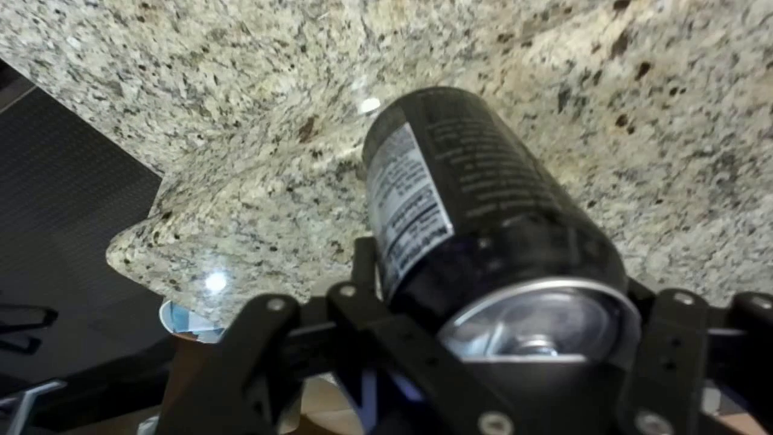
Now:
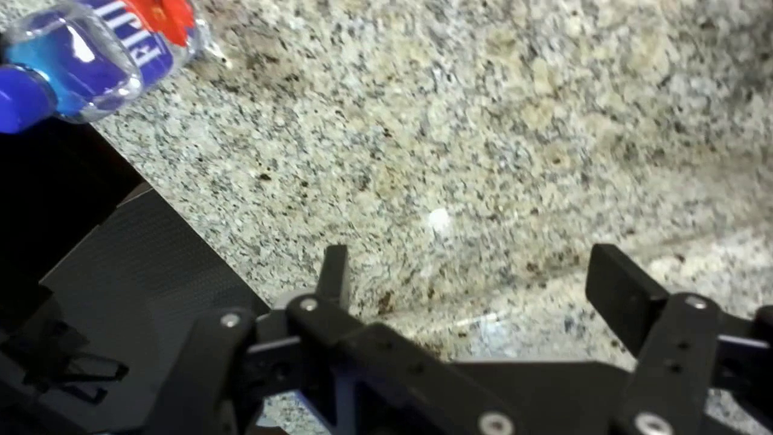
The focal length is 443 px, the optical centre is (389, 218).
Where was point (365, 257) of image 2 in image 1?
[274, 81]
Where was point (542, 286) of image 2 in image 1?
[526, 45]
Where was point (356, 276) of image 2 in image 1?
[267, 112]
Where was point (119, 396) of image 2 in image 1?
[55, 342]
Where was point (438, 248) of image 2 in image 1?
[372, 53]
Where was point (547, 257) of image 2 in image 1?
[525, 21]
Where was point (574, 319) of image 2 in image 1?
[571, 90]
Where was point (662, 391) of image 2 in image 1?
on the gripper
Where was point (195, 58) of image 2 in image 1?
out of view
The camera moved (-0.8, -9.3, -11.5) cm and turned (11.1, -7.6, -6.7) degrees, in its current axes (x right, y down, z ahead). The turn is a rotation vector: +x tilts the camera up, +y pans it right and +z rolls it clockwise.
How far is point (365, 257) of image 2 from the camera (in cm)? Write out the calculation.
Same point in image 1: (274, 81)
Lens distortion: small
With the camera's turn undone = (274, 81) rotated by (-11.1, 7.6, 6.7) degrees = (349, 164)
Shift in y = 164 - 257 = -93 px
Pixels from centre = 164 - 218 = -54 px
Depth = (focal length * move down - pixels from centre * move ahead) / shift = (443 * (-9.3) - (-54) * (-11.5)) / (-93) = (-4119.9 - 621) / (-93) = -4740.9 / (-93) = 51.0 cm
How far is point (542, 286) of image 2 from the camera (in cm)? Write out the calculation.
Same point in image 1: (526, 45)
Lens distortion: small
With the camera's turn undone = (526, 45) rotated by (-11.1, 7.6, 6.7) degrees = (599, 152)
Shift in y = 152 - 286 = -134 px
Pixels from centre = 152 - 218 = -66 px
Depth = (focal length * move down - pixels from centre * move ahead) / shift = (443 * (-9.3) - (-66) * (-11.5)) / (-134) = (-4119.9 - 759) / (-134) = -4878.9 / (-134) = 36.4 cm
